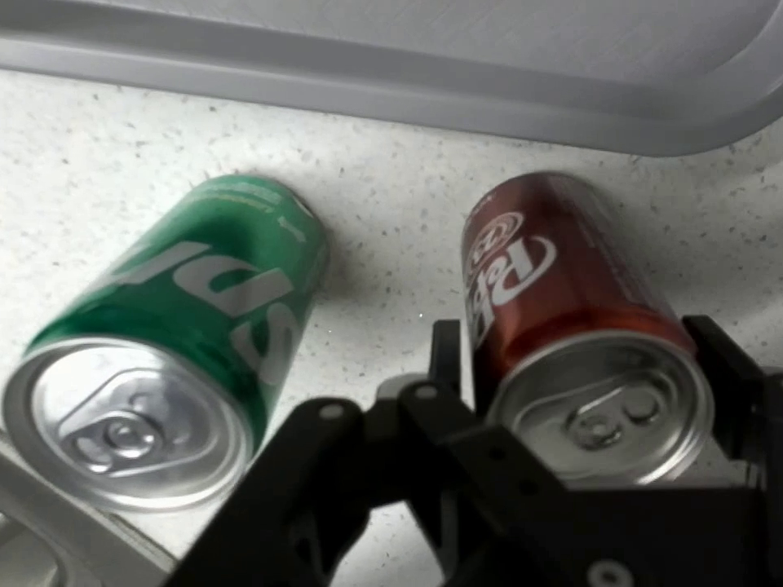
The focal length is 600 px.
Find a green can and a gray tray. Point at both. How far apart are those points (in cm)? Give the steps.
Green can: pixel (186, 294), depth ≈ 13.9 cm
Gray tray: pixel (439, 90), depth ≈ 18.7 cm
Offset across the image ≈ 8.6 cm
Depth offset = 18.7 − 13.9 = 4.8 cm
Total distance = √(offset across the image² + depth offset²) = √(8.6² + 4.8²) = 9.8 cm
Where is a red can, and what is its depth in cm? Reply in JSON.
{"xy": [567, 285], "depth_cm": 14.4}
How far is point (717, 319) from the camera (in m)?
0.25
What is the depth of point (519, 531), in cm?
7.6
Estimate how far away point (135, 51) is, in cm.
17.8
